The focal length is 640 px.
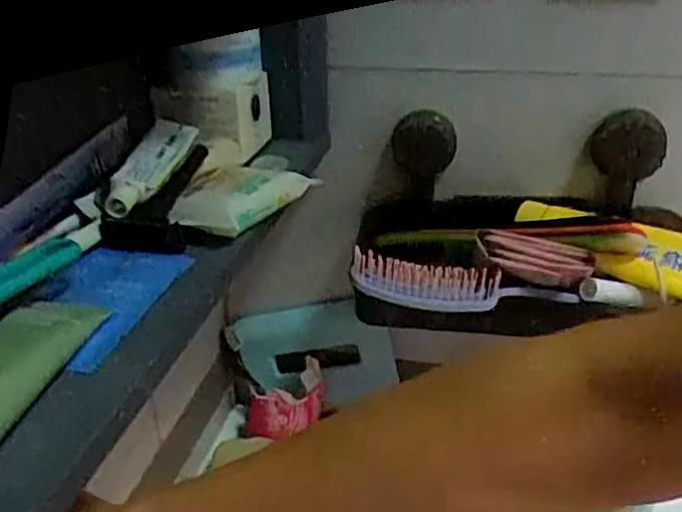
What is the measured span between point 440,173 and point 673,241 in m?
0.189

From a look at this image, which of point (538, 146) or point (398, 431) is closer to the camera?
point (398, 431)

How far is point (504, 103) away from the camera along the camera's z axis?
499 mm

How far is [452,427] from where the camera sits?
0.270 m

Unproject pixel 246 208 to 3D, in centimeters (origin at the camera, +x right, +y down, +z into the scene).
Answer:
(-5.5, -2.7, 36.8)

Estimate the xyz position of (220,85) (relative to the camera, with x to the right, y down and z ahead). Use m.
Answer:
(-0.083, -0.117, 0.440)

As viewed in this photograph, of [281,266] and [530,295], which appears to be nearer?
[530,295]

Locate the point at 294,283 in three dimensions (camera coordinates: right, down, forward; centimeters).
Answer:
(-4.5, 2.7, 62.4)

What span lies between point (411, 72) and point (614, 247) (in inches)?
7.70

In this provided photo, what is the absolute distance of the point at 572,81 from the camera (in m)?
0.473

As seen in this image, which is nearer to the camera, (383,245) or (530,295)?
(530,295)

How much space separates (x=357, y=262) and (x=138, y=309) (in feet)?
0.673

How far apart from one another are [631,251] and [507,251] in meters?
0.089

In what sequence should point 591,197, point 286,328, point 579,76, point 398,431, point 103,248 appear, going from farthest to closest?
point 286,328
point 591,197
point 579,76
point 103,248
point 398,431

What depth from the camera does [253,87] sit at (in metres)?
0.463

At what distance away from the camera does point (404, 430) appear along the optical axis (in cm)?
27.7

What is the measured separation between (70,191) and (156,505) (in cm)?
20.1

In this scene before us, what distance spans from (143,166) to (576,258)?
30.7 cm

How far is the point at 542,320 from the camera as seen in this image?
1.603 feet

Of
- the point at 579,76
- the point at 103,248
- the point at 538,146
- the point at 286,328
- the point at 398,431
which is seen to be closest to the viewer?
the point at 398,431

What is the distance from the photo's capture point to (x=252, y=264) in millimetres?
614

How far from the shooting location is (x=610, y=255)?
470mm

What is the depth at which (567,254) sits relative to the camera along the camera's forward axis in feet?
1.540
